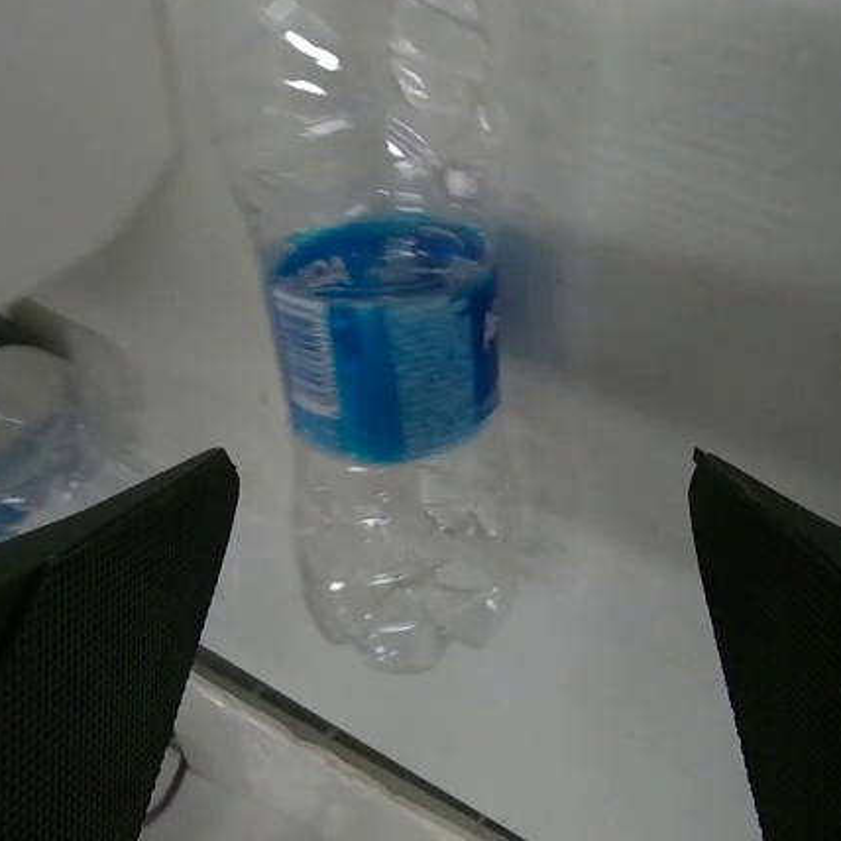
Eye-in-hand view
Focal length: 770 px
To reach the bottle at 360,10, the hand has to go left.
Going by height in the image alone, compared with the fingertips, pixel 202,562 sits lower.
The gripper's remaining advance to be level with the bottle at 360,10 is 4.4 in.
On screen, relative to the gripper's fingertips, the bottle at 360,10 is higher.
